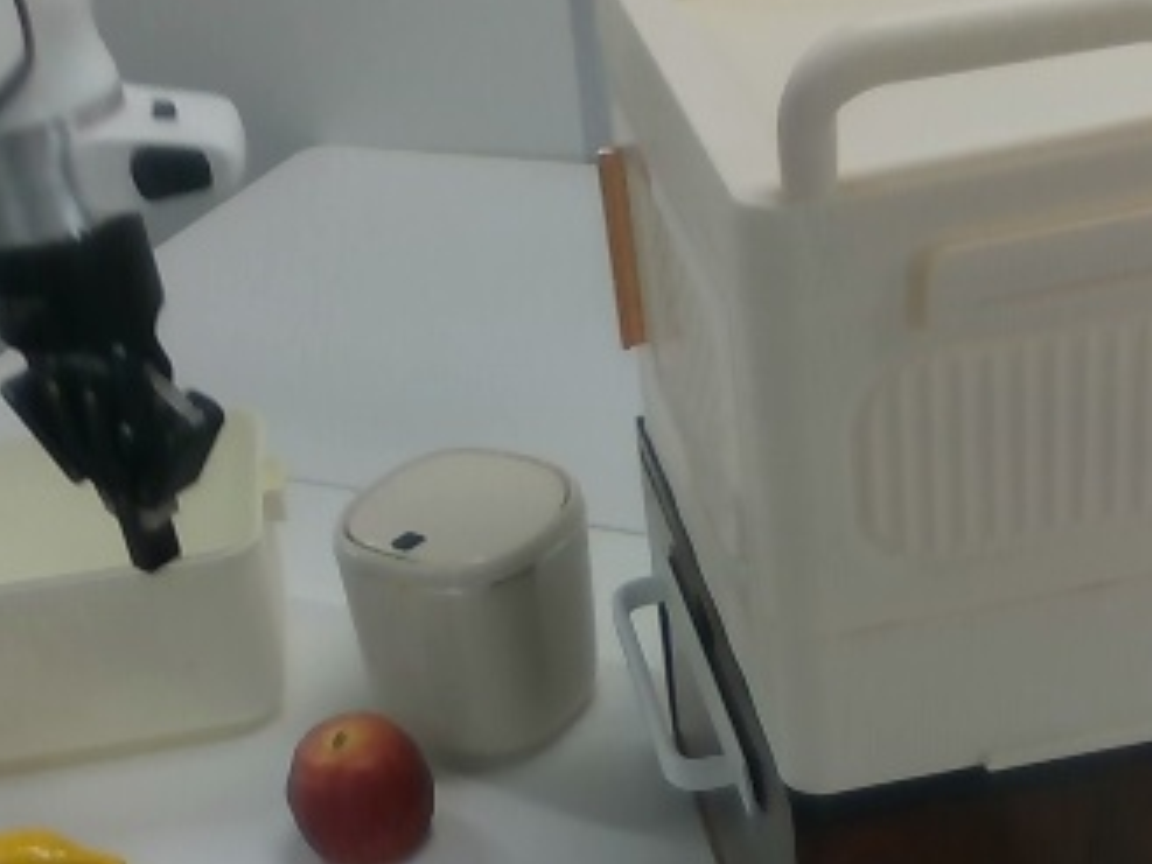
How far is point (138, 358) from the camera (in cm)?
91.7
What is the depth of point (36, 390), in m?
0.984
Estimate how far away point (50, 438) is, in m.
0.984
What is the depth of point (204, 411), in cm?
92.6
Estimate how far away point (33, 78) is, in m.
0.838
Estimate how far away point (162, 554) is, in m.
0.989
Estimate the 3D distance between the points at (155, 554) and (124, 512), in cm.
2.5
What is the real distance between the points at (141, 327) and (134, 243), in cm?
3.6
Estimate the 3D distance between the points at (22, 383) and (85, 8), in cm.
19.4
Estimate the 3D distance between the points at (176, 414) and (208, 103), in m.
0.133
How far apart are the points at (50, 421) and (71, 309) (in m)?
0.101
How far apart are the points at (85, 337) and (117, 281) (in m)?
0.027
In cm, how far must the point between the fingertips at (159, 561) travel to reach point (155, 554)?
1.6
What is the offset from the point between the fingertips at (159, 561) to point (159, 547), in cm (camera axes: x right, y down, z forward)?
0.4, -0.6, -2.0
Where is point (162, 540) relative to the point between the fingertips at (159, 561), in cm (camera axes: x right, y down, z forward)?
0.5, -0.9, -2.0
